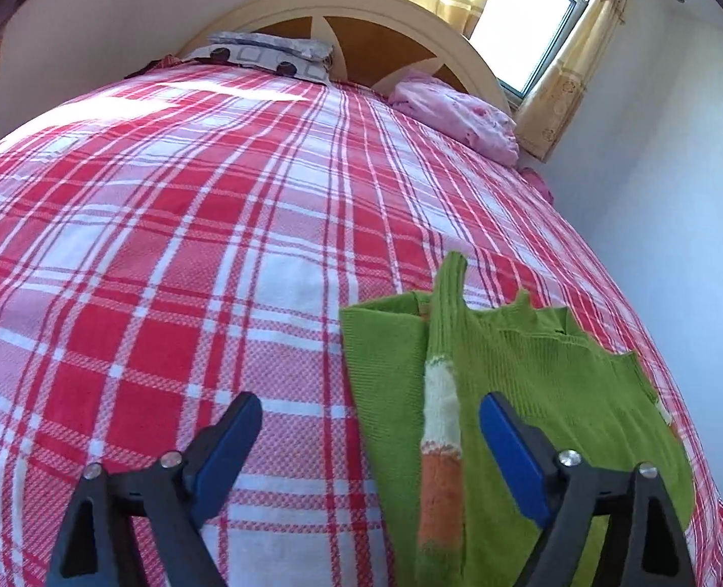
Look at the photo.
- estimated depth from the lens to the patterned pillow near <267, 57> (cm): 87.8
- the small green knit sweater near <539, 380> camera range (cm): 19.9
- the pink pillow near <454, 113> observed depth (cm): 102.2
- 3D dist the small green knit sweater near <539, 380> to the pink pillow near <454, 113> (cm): 115.0
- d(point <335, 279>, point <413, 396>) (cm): 10.4
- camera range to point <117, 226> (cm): 16.6
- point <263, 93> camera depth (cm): 58.8
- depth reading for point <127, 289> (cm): 14.0
